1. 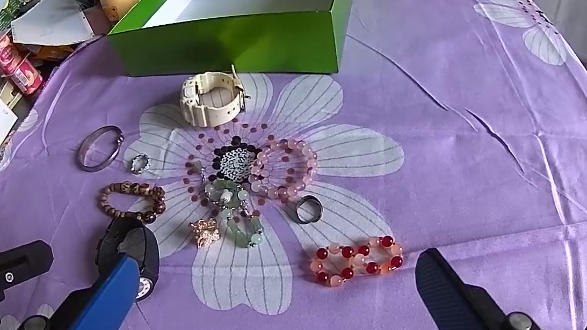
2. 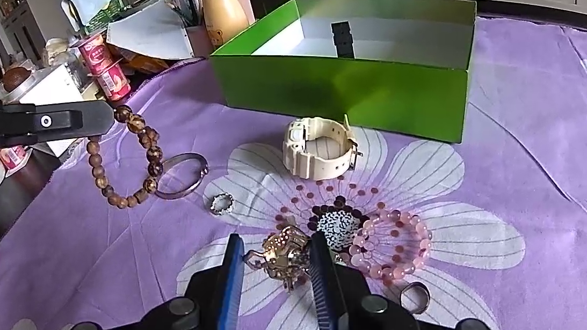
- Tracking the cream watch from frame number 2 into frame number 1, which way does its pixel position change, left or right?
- left
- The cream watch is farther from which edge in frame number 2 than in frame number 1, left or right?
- left
